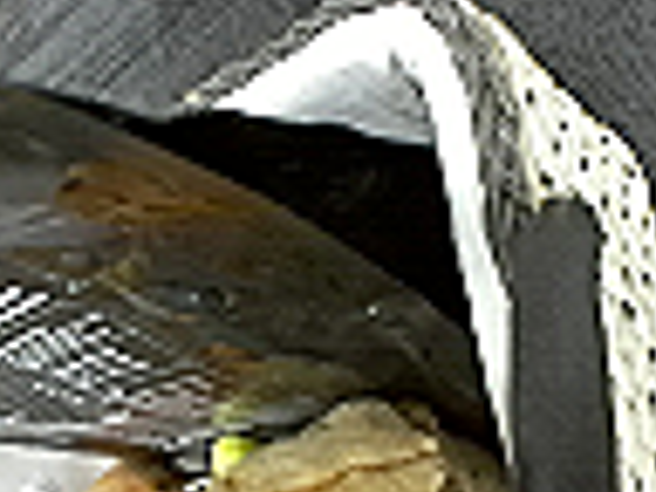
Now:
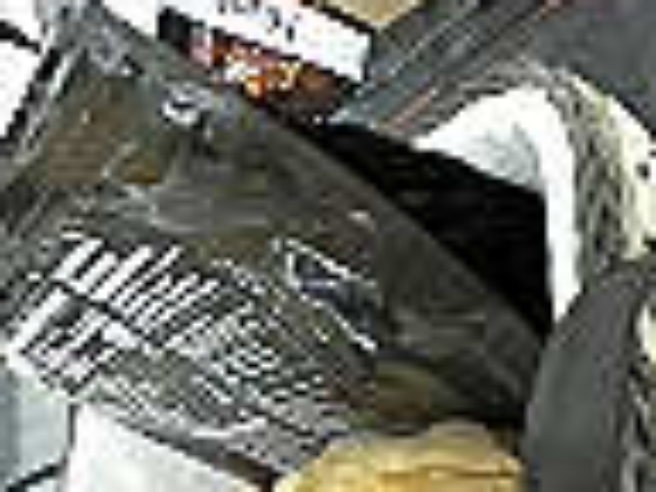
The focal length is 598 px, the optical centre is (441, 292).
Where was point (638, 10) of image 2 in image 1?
out of view
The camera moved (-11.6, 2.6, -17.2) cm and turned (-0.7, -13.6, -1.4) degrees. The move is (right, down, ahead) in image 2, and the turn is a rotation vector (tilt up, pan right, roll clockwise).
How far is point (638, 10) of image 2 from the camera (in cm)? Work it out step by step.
Match in image 1: out of view, so can't triangulate
Depth: about 54.4 cm
